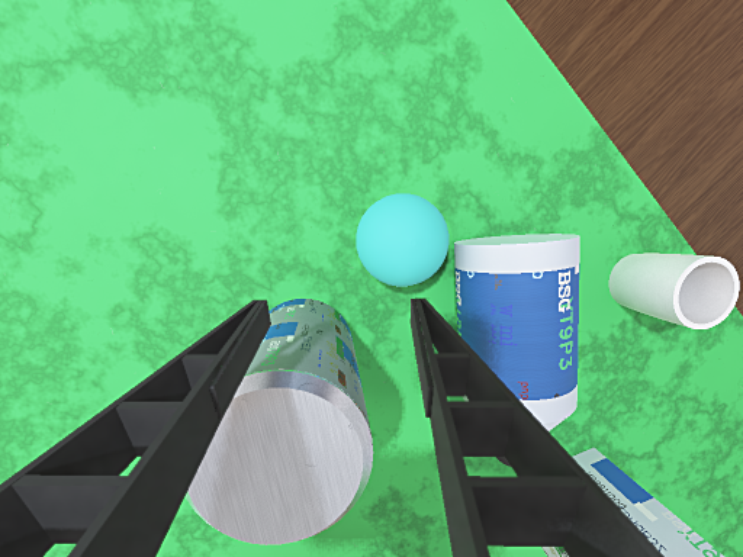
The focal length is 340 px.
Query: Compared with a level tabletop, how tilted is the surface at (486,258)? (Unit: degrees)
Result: 52
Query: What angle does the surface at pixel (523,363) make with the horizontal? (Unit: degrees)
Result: 23
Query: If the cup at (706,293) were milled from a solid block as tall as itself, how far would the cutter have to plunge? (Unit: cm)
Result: 4.8
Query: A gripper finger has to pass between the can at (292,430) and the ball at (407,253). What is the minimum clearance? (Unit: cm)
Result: 3.4
